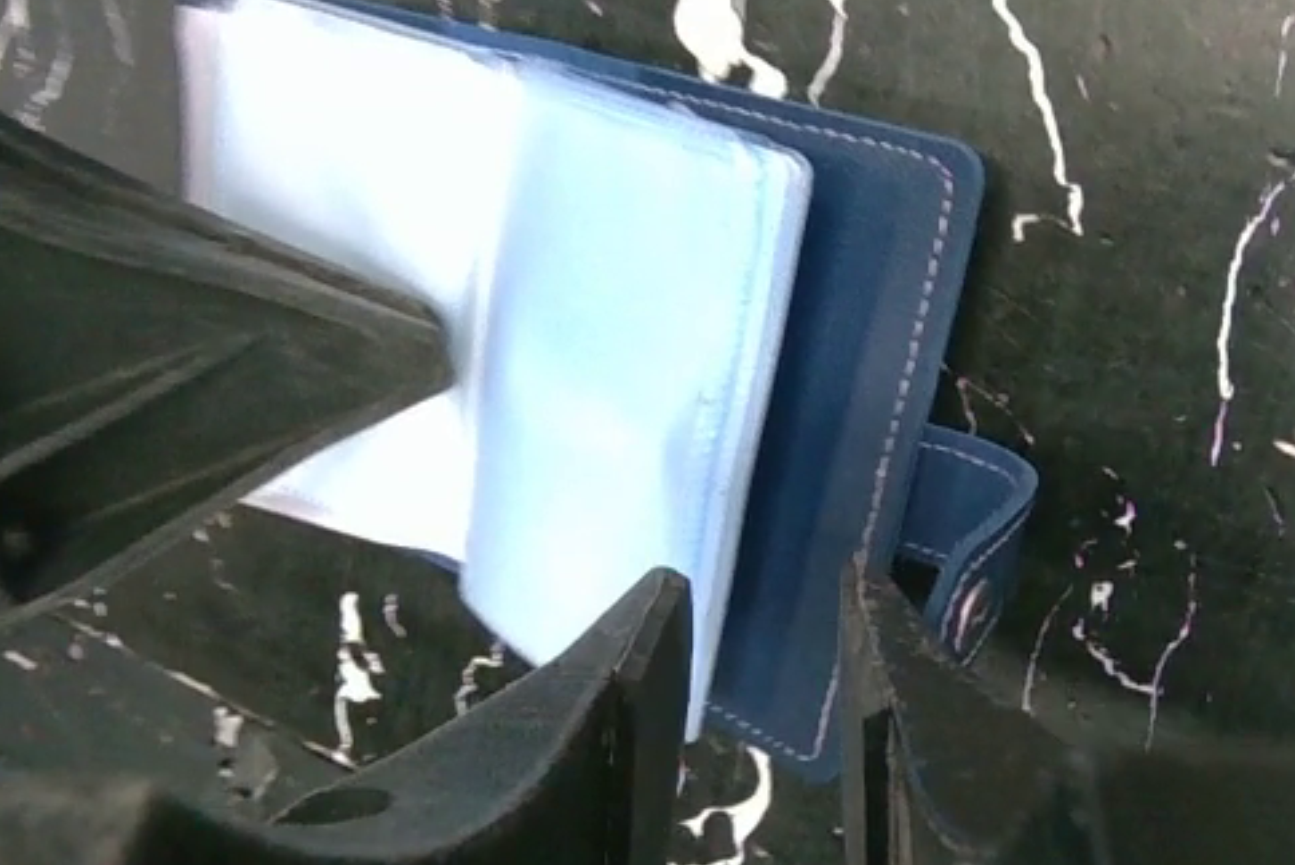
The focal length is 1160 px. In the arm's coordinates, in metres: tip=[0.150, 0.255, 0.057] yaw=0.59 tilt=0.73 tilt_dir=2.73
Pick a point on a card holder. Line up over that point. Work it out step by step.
Card holder: at (884, 486)
Going straight down, the gripper lands at: (872, 506)
Offset right in the image ≈ 0.001 m
Offset up in the image ≈ 0.004 m
Image right, in the arm's axes = (cos(yaw), sin(yaw)) = (cos(0.59), sin(0.59)) = (0.831, 0.556)
Image up, in the arm's axes = (-sin(yaw), cos(yaw)) = (-0.556, 0.831)
Move = offset right × image right + offset up × image up = 0.001 × (0.831, 0.556) + 0.004 × (-0.556, 0.831) = (-0.001, 0.004) m
Target = tip + move = (0.150, 0.255) + (-0.001, 0.004) = (0.149, 0.259) m
Length of the move = √((-0.001)² + 0.004²) = 0.004 m
Lined up before moving (within 0.02 m)? 0.004 < 0.02, so yes
